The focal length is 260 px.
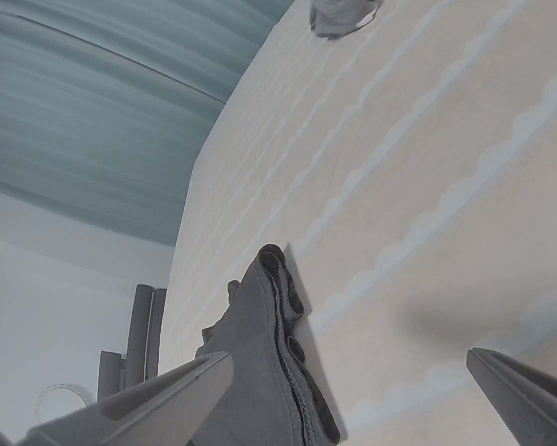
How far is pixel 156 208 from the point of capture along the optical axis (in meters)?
2.285

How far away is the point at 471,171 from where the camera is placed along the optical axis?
11.3 centimetres

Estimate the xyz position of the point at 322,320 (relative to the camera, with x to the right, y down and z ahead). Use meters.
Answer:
(0.031, 0.073, 0.186)

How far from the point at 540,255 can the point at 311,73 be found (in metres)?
0.383

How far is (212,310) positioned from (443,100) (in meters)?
0.431

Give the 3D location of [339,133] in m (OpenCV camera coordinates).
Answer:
(0.057, -0.088, 0.240)

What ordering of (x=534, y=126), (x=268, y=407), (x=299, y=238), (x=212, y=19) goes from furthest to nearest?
(x=212, y=19) → (x=299, y=238) → (x=268, y=407) → (x=534, y=126)

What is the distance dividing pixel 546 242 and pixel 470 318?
0.164 feet

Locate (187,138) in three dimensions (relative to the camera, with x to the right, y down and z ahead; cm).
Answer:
(-65.3, -58.1, 178.9)

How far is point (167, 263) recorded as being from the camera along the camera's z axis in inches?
101.19

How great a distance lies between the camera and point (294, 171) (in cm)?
29.9

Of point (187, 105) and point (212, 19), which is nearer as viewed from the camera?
point (212, 19)

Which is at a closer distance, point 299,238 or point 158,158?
point 299,238

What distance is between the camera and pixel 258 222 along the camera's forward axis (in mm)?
351

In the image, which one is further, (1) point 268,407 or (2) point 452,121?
(1) point 268,407

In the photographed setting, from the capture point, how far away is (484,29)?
119mm

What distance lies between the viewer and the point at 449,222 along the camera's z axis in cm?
11.8

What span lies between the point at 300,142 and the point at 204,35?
1.429 metres

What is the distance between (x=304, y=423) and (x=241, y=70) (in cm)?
168.7

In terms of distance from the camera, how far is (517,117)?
0.306 feet

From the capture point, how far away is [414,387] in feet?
0.353

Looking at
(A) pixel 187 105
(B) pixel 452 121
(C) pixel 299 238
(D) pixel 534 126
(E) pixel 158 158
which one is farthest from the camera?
(E) pixel 158 158

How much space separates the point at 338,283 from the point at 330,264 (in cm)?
1.9
